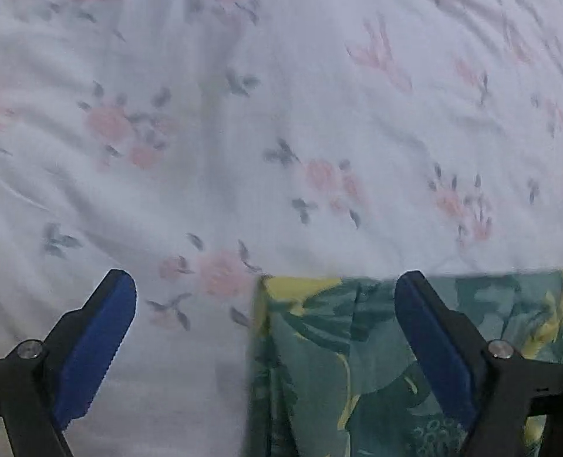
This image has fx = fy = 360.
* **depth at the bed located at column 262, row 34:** 7.4 inches
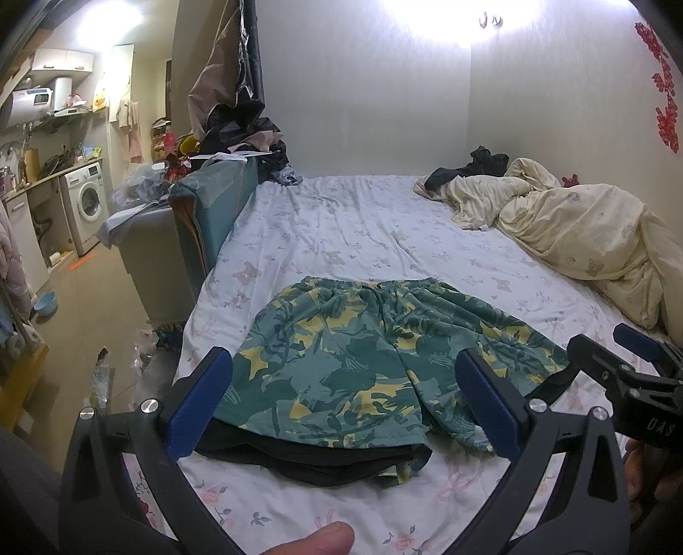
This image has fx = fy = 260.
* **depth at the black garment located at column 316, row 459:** 9.1 inches
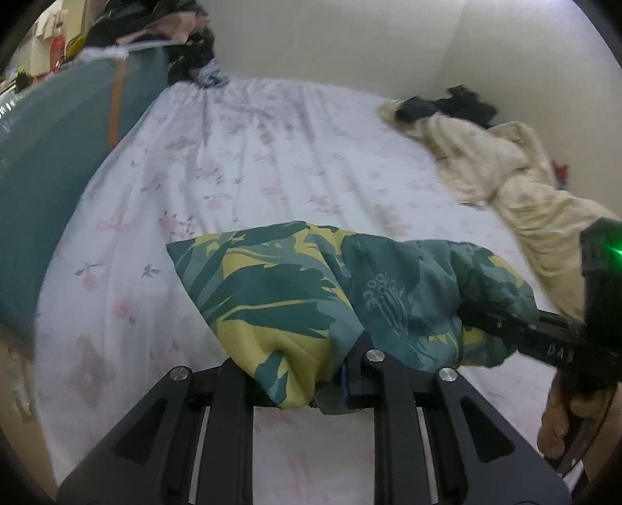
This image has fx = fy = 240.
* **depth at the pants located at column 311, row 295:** 3.4 inches
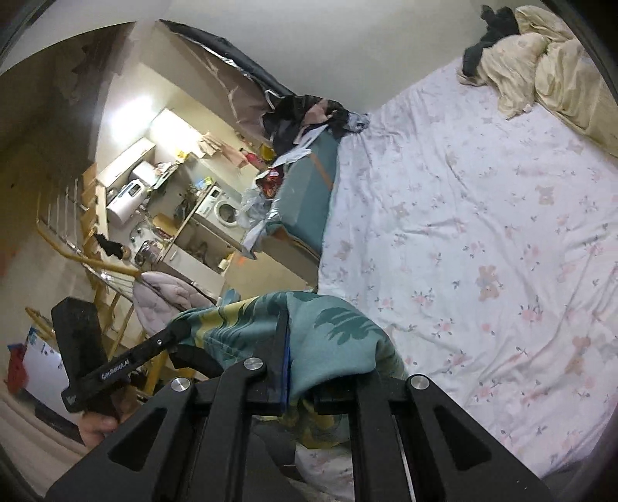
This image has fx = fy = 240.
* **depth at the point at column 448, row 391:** 11.7 inches
